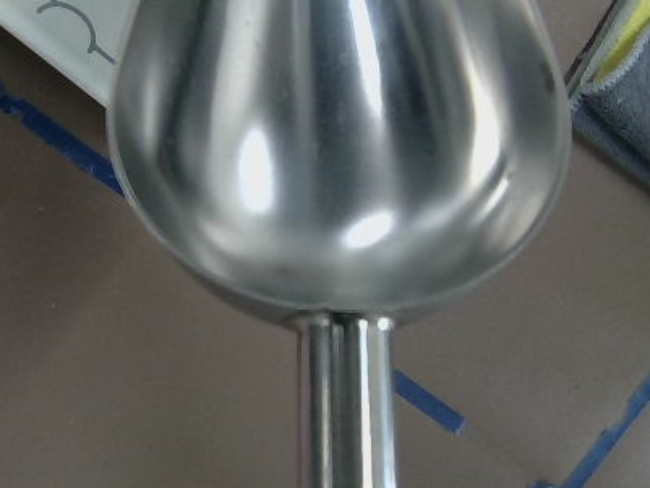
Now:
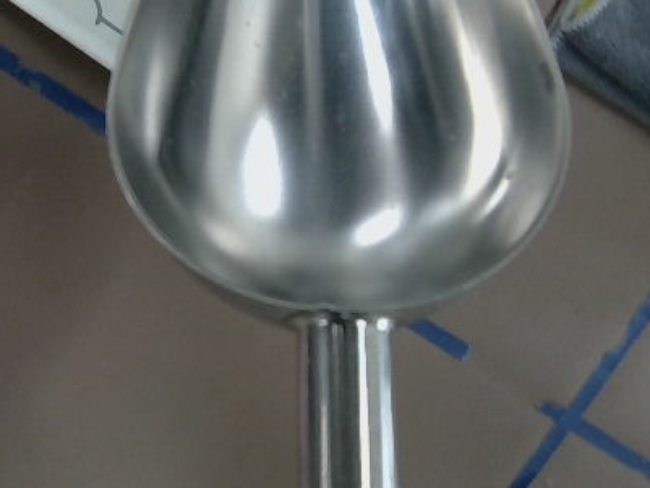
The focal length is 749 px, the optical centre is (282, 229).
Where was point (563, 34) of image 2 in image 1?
[582, 97]
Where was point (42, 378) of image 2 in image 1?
[2, 433]
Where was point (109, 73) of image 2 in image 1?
[98, 102]
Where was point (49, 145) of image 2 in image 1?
[27, 179]
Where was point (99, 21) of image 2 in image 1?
[92, 50]
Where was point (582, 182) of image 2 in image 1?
[590, 251]
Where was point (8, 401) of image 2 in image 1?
out of view
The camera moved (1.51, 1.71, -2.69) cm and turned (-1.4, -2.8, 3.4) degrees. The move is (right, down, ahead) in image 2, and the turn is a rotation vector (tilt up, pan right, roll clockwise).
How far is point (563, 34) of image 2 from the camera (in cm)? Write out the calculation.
Match in image 1: (582, 97)
Lens distortion: small
Without the rotation = (582, 97) rotated by (1.4, 2.8, -3.4) degrees = (618, 56)
Shift in x = 618 - 563 = 55 px
Pixels from centre = 618 - 282 = 336 px
Depth = (focal length * move right - pixels from centre * move ahead) / shift = (749 * 1.51 - 336 * (-2.69)) / 55 = (1130.99 - (-903.84)) / 55 = 2034.83 / 55 = 37.0 cm
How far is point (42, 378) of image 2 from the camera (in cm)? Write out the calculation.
Match in image 1: (2, 433)
Lens distortion: small
Without the rotation = (2, 433) rotated by (1.4, 2.8, -3.4) degrees = (56, 425)
Shift in y = 425 - 378 = 47 px
Pixels from centre = 425 - 229 = 196 px
Depth = (focal length * move down - pixels from centre * move ahead) / shift = (749 * 1.71 - 196 * (-2.69)) / 47 = (1280.79 - (-527.24)) / 47 = 1808.03 / 47 = 38.5 cm
